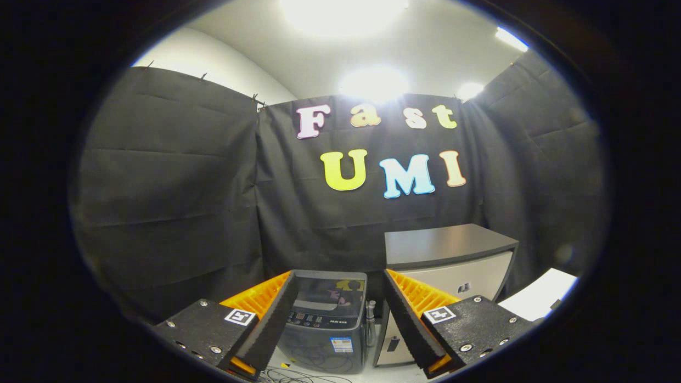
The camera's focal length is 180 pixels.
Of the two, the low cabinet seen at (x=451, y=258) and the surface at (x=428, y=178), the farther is the surface at (x=428, y=178).
